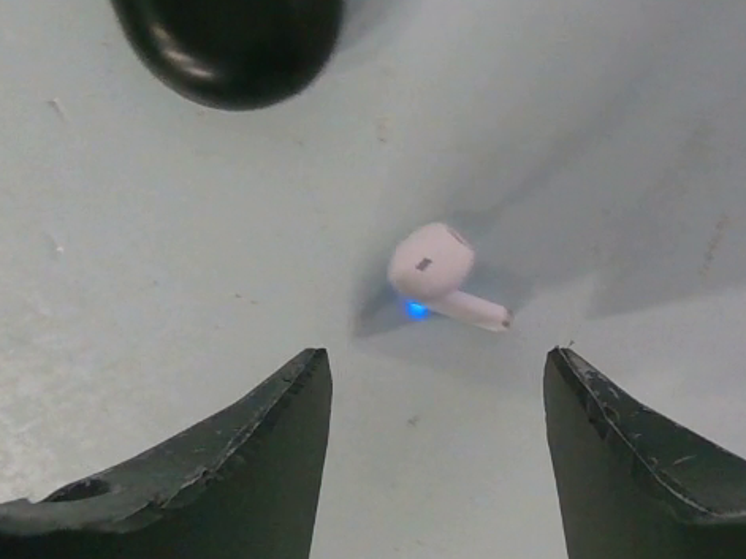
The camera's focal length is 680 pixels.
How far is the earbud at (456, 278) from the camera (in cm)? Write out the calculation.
True size: about 1.6 cm
Edge pixels: (440, 312), (472, 249)
Size in pixels = sqrt((472 - 440)^2 + (312 - 249)^2) = 71 px
Depth = focal length * true size / size in pixels = 680 * 1.6 / 71 = 15.3 cm
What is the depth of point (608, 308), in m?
0.160
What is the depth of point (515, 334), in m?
0.162
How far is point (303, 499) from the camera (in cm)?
11.6
